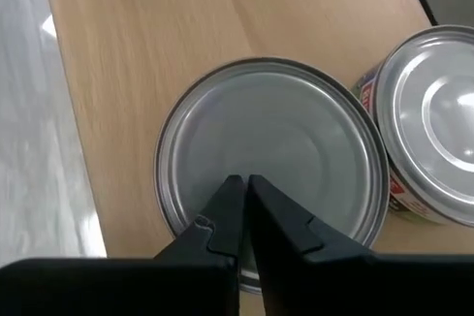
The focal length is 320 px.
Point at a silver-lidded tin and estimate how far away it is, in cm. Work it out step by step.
Position in the image: (267, 120)
Opposite edges: (158, 143), (385, 154)
Size in the image = √((385 - 158)² + (154 - 143)²) = 227 px
True size ≈ 8.2 cm
Depth = focal length · true size / size in the image = 320 · 8.2 / 227 = 11.6 cm
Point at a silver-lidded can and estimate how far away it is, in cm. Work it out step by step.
Position in the image: (446, 94)
Opposite edges: (443, 26), (443, 222)
Size in the image = 222 - 26 = 196 px
True size ≈ 8.0 cm
Depth = focal length · true size / size in the image = 320 · 8.0 / 196 = 13.1 cm
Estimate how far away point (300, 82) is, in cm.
11.8
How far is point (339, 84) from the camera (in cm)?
11.6
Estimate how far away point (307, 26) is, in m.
0.163
